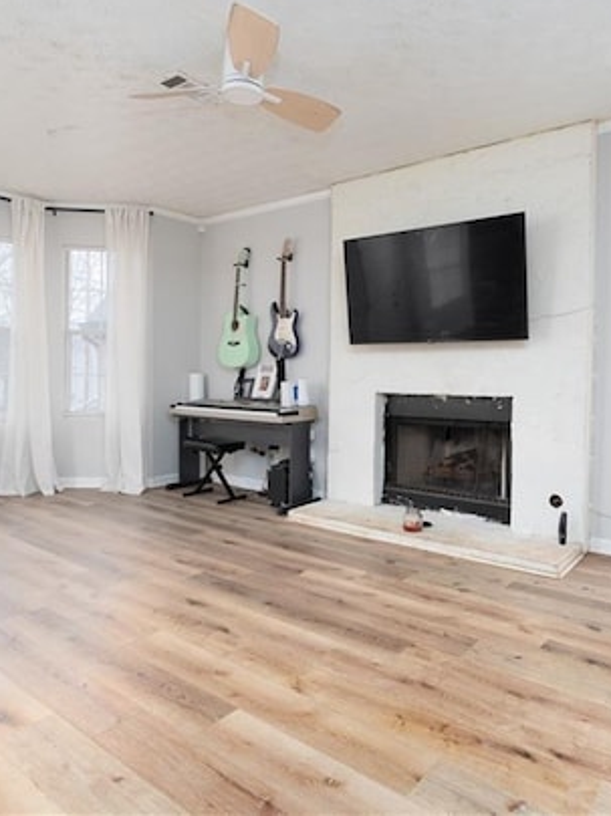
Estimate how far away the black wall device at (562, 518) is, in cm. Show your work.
Opposite edges: (554, 493), (565, 545)
Physical size ≈ 31.8 cm
Apparent size = √((565 − 554)² + (545 − 493)²) = 53 px
Focal length ≈ 570 px
Distance = focal length × physical size ÷ apparent size = 570 × 31.8 ÷ 53 = 342.0 cm
